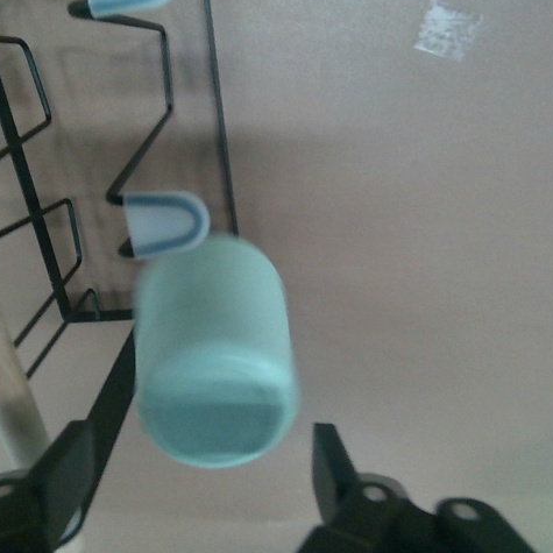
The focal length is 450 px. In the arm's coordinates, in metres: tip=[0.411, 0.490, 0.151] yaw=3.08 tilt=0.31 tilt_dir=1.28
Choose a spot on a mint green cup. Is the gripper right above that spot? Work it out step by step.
Mint green cup: at (212, 349)
Where the gripper would land: (209, 418)
Gap right in the picture ~ 0.001 m
Gap up in the picture ~ 0.028 m
Picture right, in the arm's axes = (cos(yaw), sin(yaw)) = (cos(3.08), sin(3.08)) = (-0.998, 0.062)
Picture up, in the arm's axes = (-sin(yaw), cos(yaw)) = (-0.062, -0.998)
Move = gap right * picture right + gap up * picture up = 0.001 * (-0.998, 0.062) + 0.028 * (-0.062, -0.998) = (-0.003, -0.028) m
Goal = tip + move = (0.411, 0.490) + (-0.003, -0.028) = (0.408, 0.462) m
Length of the move = sqrt((-0.003)**2 + (-0.028)**2) = 0.028 m
Lined up (within 0.02 m)? 0.028 >= 0.02, so no
